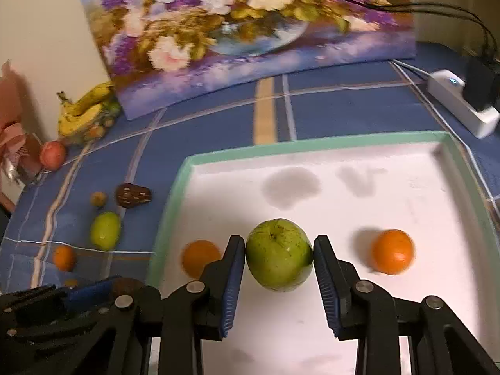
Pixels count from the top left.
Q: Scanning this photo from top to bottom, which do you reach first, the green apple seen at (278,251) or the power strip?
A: the power strip
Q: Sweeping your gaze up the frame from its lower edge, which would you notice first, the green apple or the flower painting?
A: the green apple
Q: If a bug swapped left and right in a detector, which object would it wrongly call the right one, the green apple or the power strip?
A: the green apple
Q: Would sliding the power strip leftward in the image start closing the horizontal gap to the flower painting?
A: yes
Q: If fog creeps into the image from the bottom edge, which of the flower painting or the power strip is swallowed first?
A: the power strip
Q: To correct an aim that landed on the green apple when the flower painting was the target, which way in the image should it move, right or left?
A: left
